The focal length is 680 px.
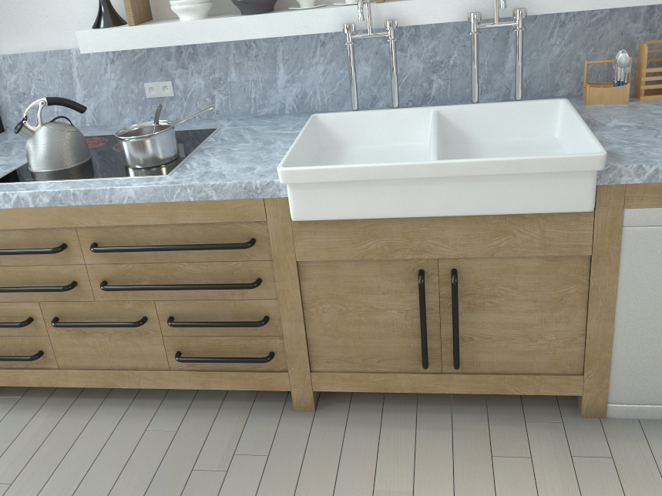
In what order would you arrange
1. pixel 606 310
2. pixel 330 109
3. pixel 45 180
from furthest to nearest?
pixel 330 109 > pixel 45 180 > pixel 606 310

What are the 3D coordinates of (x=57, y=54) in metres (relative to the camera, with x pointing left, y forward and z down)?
(1.29, 3.17, -0.91)

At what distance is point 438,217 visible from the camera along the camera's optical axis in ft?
7.42

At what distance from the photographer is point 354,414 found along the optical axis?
2.64 meters

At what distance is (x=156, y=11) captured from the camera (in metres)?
3.04

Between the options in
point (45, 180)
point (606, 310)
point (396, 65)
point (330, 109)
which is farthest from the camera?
point (330, 109)

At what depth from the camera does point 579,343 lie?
7.87 feet

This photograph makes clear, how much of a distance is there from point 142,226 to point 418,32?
4.67 feet

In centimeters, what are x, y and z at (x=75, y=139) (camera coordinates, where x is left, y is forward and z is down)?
(101, 266, -43)

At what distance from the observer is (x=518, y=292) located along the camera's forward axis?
235 centimetres

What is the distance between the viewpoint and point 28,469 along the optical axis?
2.53 metres

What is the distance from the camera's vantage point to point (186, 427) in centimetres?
266

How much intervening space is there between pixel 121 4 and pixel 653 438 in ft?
9.13

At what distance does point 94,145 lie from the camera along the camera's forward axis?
2.93 metres

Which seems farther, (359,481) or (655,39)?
(655,39)

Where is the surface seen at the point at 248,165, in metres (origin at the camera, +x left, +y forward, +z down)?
(0.30, 2.46, -0.30)

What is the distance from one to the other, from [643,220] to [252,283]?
1305mm

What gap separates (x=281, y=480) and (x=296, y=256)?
0.77 m

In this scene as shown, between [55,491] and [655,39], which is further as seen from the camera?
[655,39]

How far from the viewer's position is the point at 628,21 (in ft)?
9.10

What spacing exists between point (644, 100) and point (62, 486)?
2644 millimetres

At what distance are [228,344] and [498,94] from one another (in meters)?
1.57

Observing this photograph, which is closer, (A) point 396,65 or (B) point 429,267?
(B) point 429,267
